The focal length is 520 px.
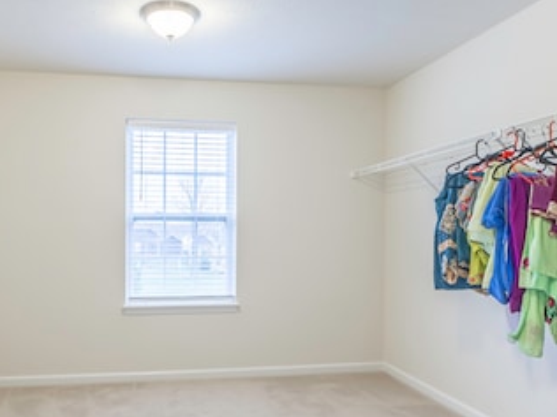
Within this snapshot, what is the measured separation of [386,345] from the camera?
4.50 metres

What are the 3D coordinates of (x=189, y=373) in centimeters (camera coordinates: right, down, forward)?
(-73, 135, 403)

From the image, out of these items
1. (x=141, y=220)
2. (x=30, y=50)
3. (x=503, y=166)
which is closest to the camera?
(x=503, y=166)

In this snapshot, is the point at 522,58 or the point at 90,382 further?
the point at 90,382

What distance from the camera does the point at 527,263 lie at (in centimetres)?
242

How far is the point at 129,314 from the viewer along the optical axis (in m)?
3.96

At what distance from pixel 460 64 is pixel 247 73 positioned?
4.87 feet

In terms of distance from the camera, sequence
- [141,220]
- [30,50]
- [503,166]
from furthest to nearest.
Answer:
1. [141,220]
2. [30,50]
3. [503,166]

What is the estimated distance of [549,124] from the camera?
9.17 ft

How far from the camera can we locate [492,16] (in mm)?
3282

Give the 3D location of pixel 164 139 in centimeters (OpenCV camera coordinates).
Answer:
(-94, -55, 419)

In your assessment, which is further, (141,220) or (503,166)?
(141,220)

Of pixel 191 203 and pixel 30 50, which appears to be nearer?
pixel 30 50

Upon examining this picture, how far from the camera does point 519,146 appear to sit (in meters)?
3.10

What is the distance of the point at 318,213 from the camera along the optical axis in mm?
4451

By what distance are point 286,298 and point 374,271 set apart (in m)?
0.81

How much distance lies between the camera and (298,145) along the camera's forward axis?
445cm

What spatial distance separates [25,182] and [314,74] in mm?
2389

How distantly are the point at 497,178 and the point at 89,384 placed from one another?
3.13 meters

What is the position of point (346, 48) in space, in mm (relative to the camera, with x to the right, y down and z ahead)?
(423, -1055, 3683)

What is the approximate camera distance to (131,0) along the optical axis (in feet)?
9.18

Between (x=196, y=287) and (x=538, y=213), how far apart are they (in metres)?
2.61

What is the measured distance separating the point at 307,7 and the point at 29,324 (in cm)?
296
